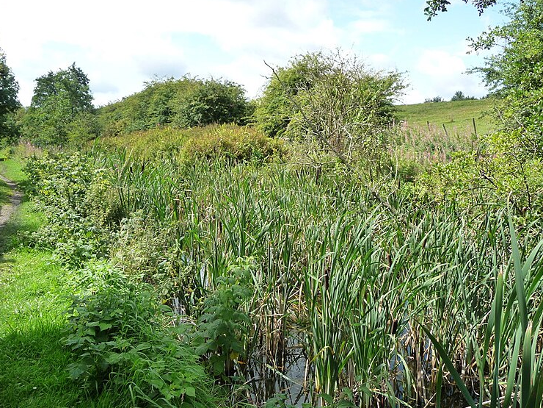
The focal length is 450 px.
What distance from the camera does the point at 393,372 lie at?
316 centimetres

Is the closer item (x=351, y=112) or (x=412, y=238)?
(x=412, y=238)

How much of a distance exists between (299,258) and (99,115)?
33340 millimetres

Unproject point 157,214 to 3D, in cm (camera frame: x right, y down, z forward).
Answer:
(-160, 14, 629)

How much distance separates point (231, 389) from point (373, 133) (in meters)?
6.78

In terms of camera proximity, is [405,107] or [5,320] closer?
[5,320]

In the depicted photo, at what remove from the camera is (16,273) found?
557 centimetres

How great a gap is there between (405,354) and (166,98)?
22.8 metres

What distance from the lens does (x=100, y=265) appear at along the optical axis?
4832mm

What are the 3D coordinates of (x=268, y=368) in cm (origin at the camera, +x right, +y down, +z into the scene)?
(-2, 145, 394)

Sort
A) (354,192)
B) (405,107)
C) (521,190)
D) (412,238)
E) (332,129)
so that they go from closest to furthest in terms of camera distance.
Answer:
(412,238) < (521,190) < (354,192) < (332,129) < (405,107)

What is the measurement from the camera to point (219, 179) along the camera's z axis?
23.6 feet

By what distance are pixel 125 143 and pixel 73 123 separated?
501 centimetres

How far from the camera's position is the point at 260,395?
3.70 m

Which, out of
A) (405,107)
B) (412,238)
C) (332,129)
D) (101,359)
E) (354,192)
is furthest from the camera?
(405,107)

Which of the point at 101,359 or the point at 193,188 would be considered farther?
the point at 193,188

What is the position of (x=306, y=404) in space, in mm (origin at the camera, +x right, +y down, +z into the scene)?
(219, 1259, 2799)

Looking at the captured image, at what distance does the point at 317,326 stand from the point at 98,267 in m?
2.57

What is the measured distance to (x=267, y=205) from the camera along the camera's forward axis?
5220 mm

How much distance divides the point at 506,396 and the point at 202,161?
29.2ft

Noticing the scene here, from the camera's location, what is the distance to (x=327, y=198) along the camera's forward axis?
18.7 feet

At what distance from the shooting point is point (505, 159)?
4.88 m

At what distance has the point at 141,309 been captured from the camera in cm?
366
